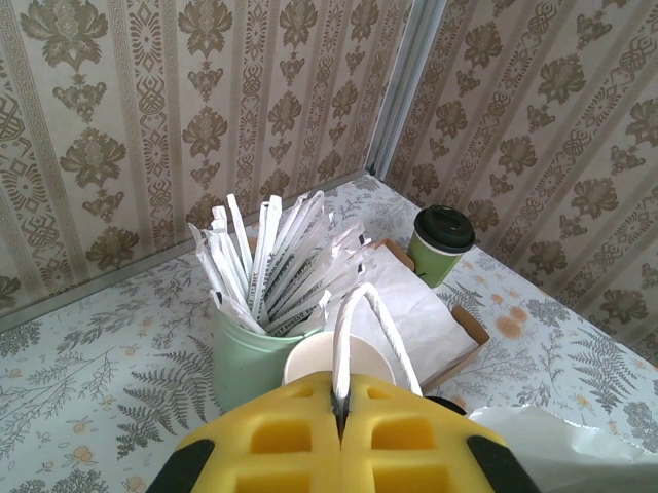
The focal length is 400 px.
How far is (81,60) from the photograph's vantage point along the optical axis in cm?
37.6

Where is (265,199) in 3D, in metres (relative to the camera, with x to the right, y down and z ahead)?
(-0.119, -0.084, 0.713)

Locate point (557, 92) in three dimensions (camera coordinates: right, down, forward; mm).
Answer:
(352, -241, 620)

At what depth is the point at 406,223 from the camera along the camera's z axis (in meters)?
0.750

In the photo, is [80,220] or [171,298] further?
[171,298]

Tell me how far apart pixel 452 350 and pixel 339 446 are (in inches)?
18.51

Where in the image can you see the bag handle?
[362,289]

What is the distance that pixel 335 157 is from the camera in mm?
798

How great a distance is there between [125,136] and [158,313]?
21.5cm

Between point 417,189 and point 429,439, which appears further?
point 417,189

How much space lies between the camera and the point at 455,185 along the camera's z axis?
804 millimetres

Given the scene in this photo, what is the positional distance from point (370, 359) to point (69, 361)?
1.090 feet

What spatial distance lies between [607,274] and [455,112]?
1.269ft

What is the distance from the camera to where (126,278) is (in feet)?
1.742

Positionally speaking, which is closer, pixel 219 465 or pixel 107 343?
pixel 219 465

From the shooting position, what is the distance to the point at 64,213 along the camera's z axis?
1.483 ft

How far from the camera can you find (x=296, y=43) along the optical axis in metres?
0.553

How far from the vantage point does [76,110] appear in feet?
1.307
